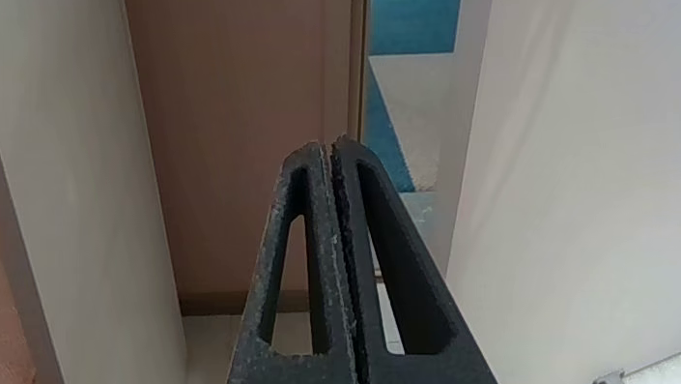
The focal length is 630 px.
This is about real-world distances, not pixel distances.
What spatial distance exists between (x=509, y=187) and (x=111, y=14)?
445 mm

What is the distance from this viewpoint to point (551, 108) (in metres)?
0.613

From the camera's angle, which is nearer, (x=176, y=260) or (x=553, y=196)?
(x=553, y=196)

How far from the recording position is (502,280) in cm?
72.3

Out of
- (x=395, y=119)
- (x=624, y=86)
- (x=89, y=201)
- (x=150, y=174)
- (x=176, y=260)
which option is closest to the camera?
(x=89, y=201)

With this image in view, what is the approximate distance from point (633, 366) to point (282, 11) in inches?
28.47

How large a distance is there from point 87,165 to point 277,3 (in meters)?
0.405

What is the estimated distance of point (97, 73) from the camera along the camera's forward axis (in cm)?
57.1

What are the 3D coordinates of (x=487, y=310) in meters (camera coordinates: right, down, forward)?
(0.166, 0.137, 0.743)

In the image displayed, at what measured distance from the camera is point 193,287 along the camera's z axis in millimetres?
1086

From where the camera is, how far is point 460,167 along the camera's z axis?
0.619 m

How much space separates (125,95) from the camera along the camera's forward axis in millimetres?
670

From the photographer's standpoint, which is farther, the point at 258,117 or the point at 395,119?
the point at 395,119

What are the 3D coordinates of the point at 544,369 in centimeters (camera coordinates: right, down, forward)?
(26.9, 23.6, 86.9)

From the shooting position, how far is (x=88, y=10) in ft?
1.819

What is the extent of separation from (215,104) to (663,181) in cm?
57.1

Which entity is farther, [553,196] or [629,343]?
[629,343]

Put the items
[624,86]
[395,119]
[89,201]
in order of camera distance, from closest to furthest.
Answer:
[89,201] < [624,86] < [395,119]

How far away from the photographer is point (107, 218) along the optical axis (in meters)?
0.573

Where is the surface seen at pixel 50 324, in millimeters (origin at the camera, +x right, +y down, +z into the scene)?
(-201, 92, 415)

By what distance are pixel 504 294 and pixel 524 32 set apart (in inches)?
12.37

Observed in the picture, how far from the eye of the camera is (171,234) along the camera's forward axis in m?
1.010

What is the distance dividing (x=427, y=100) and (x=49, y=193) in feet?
4.779
